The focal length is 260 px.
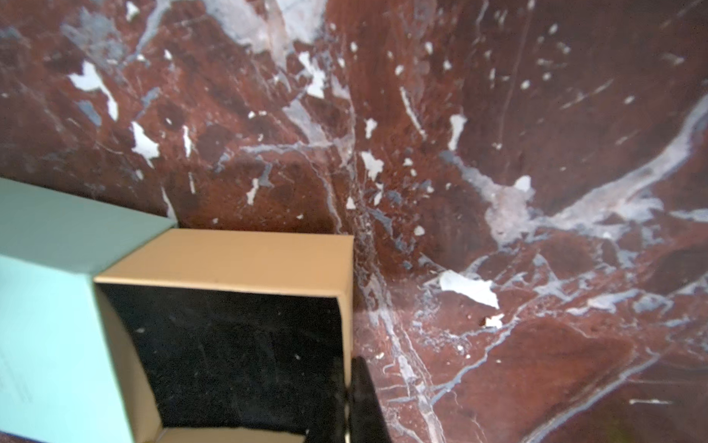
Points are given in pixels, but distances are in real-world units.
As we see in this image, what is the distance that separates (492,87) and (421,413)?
14.5 centimetres

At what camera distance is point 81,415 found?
92 millimetres

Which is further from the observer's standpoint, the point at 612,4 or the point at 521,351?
the point at 521,351

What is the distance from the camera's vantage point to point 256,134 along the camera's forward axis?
0.088 m

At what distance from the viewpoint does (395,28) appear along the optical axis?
0.074 m

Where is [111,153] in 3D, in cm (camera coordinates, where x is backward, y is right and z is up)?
(-9.3, -9.1, 2.4)

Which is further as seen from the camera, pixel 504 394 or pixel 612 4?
pixel 504 394

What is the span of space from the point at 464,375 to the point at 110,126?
0.176m

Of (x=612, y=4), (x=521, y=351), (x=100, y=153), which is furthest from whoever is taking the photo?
(x=521, y=351)

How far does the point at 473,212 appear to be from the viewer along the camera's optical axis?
3.70 inches

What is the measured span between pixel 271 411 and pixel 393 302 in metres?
0.068

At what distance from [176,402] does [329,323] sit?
0.260 feet

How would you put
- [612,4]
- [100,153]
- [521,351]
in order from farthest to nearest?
[521,351]
[100,153]
[612,4]

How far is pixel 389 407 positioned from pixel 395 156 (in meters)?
0.123

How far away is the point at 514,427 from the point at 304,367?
4.72 inches

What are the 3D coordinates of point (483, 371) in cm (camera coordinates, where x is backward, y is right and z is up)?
(-12.4, 6.1, -6.5)

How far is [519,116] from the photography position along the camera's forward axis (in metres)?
0.081

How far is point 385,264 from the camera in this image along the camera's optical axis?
105 mm

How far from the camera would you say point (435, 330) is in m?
0.116

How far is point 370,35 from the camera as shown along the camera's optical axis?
75 millimetres

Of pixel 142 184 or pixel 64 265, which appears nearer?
pixel 64 265

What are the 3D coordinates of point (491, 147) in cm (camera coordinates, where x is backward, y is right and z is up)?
(-8.5, 4.4, 2.2)

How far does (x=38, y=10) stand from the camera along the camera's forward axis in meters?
0.076
